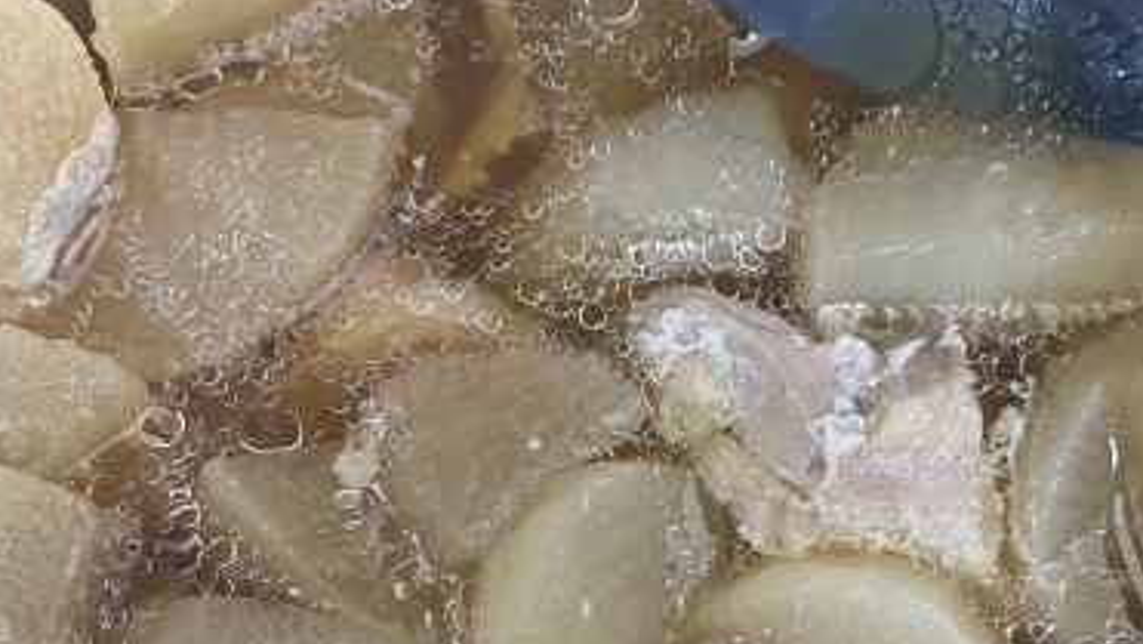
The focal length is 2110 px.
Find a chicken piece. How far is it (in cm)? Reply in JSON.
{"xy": [824, 429], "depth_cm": 24.1}
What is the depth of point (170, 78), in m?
0.269
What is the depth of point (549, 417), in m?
0.246
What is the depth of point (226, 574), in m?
0.248
